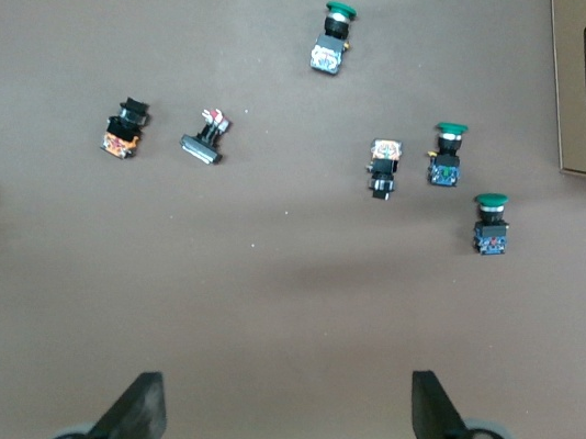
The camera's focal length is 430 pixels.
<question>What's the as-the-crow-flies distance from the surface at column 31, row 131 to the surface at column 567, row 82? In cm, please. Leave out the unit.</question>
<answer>70.2</answer>
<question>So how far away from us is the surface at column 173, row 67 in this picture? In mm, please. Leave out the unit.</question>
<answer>565</answer>
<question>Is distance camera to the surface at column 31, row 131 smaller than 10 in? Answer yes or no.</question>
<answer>no</answer>
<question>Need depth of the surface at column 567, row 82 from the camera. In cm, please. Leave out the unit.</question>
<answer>49.8</answer>
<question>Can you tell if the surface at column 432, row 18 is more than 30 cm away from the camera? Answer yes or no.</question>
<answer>yes</answer>
